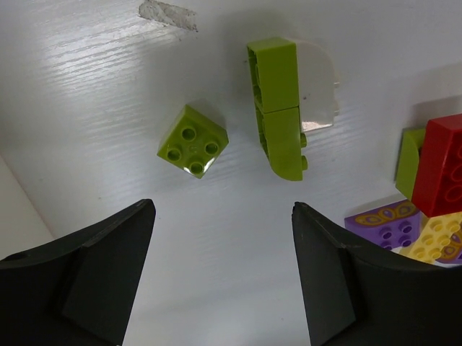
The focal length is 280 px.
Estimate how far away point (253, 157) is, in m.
0.198
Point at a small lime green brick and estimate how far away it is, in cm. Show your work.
Pixel: (195, 140)
Edges: (178, 166), (209, 119)
Span in the image = sqrt((209 - 178)^2 + (166 - 119)^2) = 56 px
Physical span: about 3.4 cm
Depth = focal length * physical span / span in the image = 280 * 3.4 / 56 = 17.0 cm
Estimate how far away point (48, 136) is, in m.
0.176
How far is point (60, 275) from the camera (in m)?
0.071
